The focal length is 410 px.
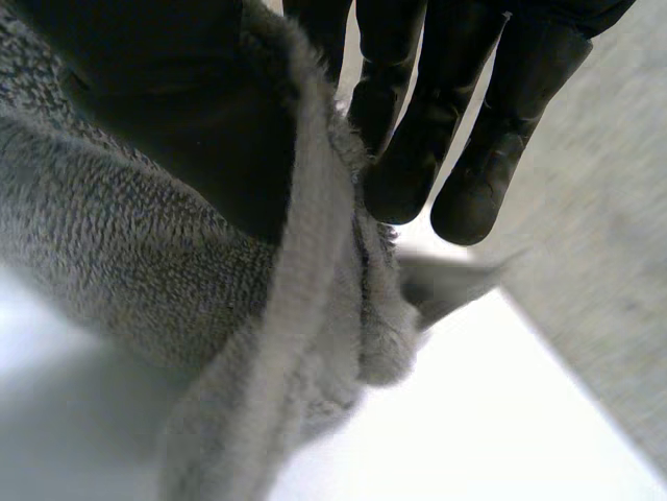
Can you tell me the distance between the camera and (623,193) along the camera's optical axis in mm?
470

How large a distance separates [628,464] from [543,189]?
33.3cm

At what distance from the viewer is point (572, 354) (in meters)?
0.521

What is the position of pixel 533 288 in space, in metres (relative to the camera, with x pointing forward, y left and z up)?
(0.534, -0.266, -0.054)

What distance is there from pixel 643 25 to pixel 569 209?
0.207 m

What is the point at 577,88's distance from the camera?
480 mm

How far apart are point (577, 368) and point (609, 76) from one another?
35.4cm

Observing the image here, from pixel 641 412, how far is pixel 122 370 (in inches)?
22.50

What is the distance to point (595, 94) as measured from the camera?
0.472 metres

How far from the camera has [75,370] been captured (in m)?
0.275

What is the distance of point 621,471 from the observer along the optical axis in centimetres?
44.9

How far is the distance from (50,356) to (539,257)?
0.525 meters

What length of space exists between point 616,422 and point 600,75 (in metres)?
0.418

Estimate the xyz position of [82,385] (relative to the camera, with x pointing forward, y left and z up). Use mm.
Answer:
(273, 165, -93)

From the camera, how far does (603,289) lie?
0.494 metres

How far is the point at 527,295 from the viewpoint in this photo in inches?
21.20

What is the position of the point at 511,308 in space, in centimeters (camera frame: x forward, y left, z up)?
(53.5, -23.7, -8.0)

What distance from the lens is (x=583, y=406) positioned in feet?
1.601
